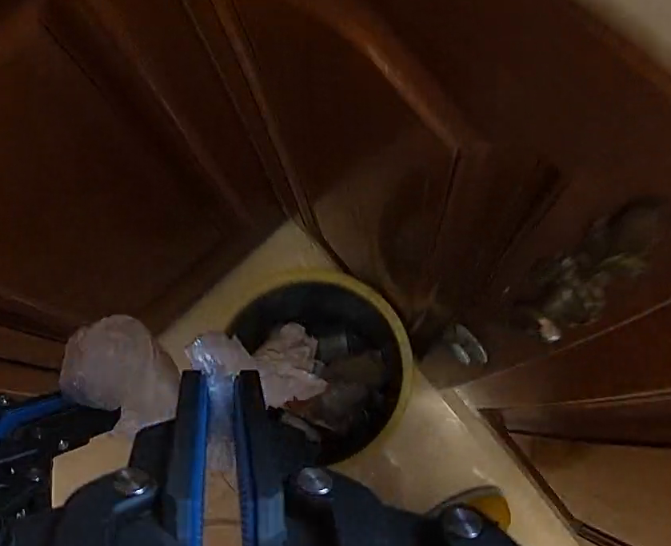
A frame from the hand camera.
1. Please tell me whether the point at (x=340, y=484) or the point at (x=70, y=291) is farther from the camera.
The point at (x=70, y=291).
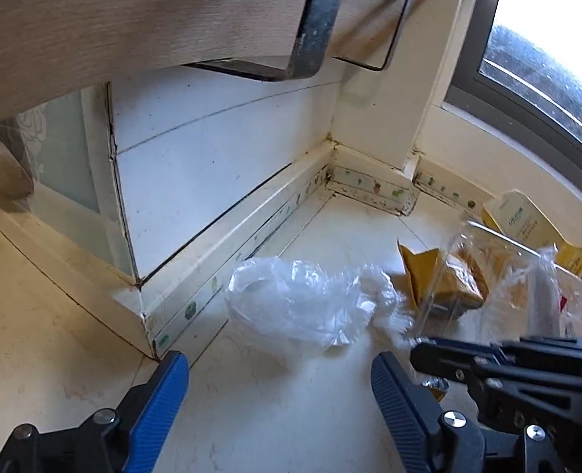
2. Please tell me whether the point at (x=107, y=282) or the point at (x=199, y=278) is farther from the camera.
The point at (x=199, y=278).
